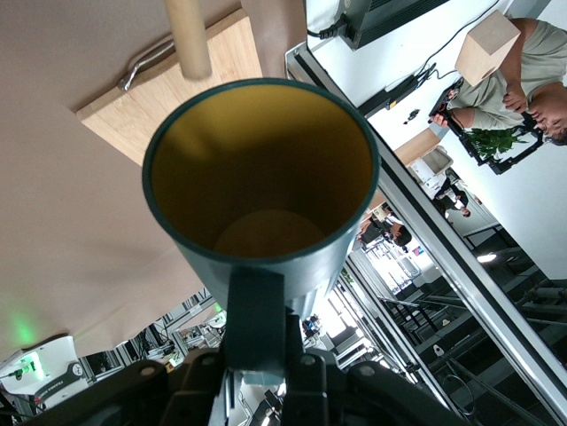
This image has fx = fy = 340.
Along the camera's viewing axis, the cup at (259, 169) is 17 cm out.
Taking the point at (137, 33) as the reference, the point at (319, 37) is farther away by 18 cm.
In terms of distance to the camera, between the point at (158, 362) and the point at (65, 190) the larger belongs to the point at (65, 190).
